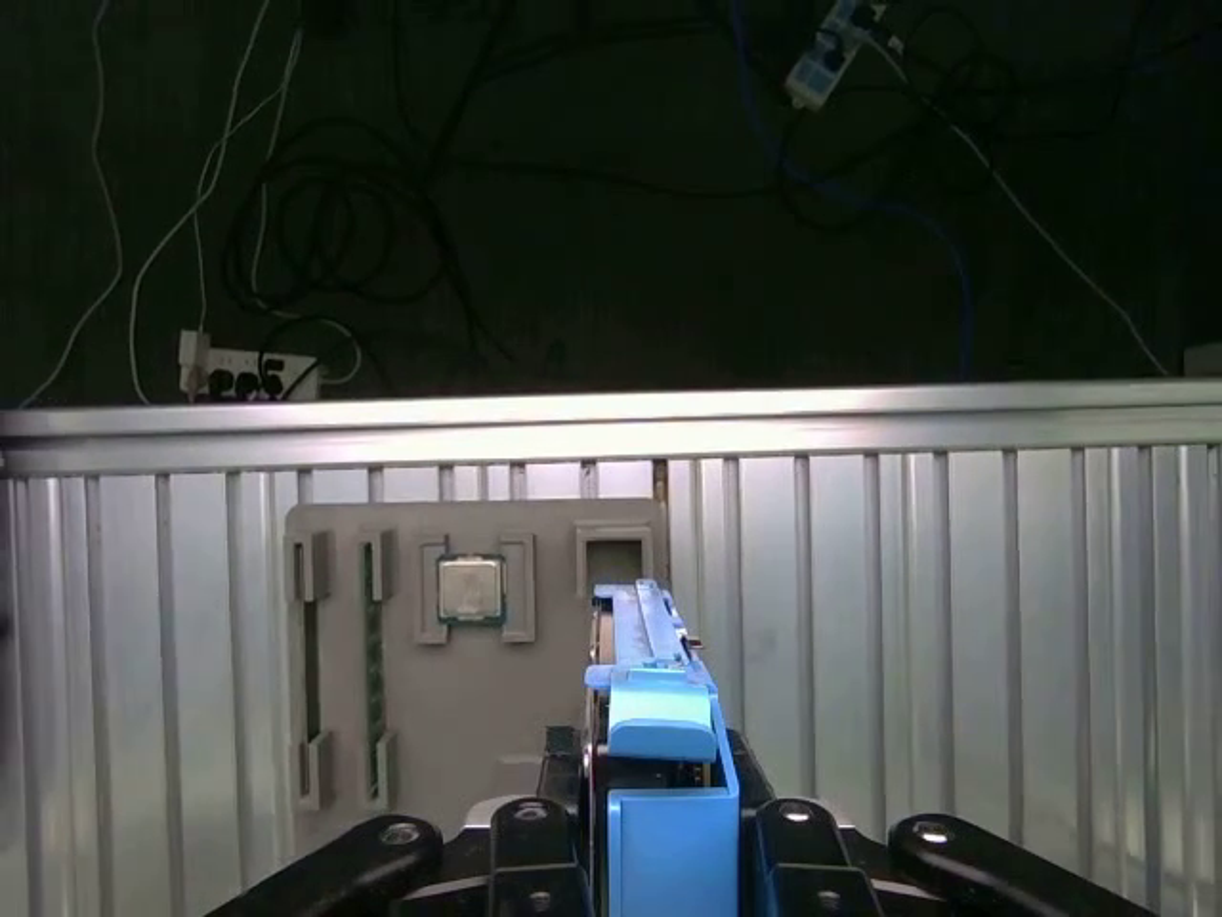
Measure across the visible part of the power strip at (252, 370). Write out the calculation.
Actual size ≈ 21.5 cm
Endpoints: (179, 363), (318, 377)
Apparent size = √((318 - 179)² + (377 - 363)²) = 140 px
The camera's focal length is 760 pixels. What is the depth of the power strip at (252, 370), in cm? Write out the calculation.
Distance = focal length × actual size / apparent size = 760 × 21.5 / 140 = 116.7 cm
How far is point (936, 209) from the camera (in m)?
1.240
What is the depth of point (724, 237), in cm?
123.7
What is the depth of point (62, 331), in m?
1.243
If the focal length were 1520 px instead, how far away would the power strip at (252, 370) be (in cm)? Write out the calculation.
Distance = focal length × actual size / apparent size = 1520 × 21.5 / 140 = 233.4 cm
